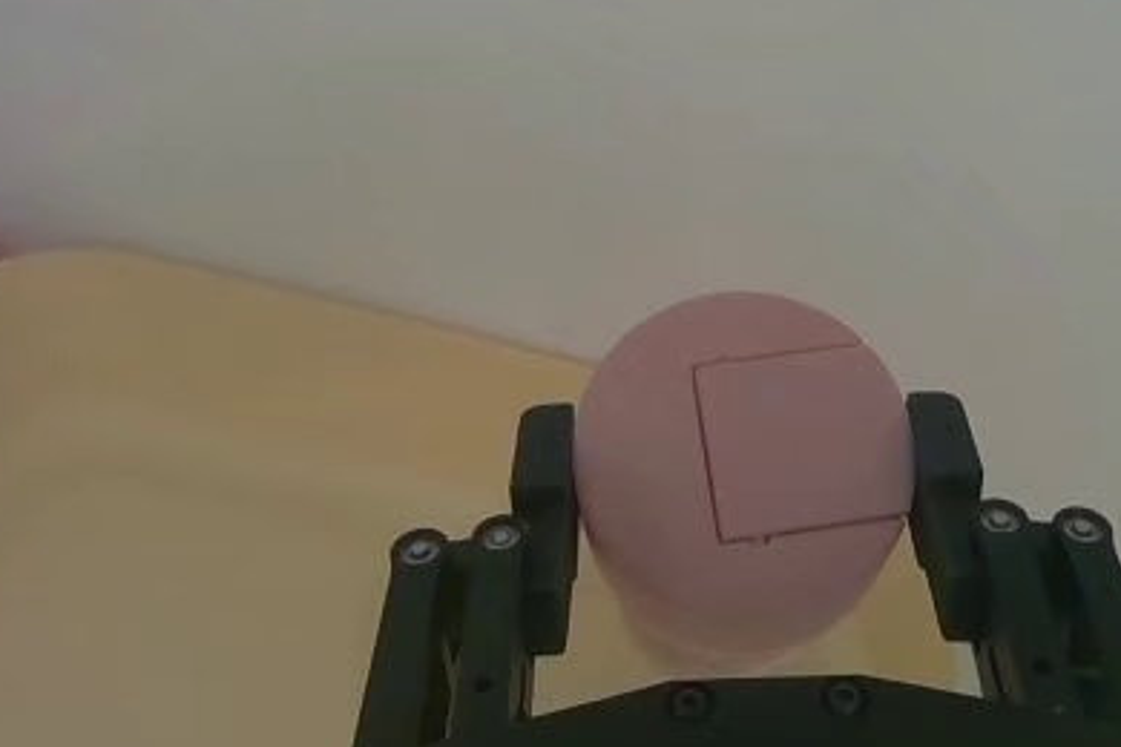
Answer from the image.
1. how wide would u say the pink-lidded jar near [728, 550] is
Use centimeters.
About 4.8 cm.
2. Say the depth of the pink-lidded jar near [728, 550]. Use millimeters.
About 157 mm.
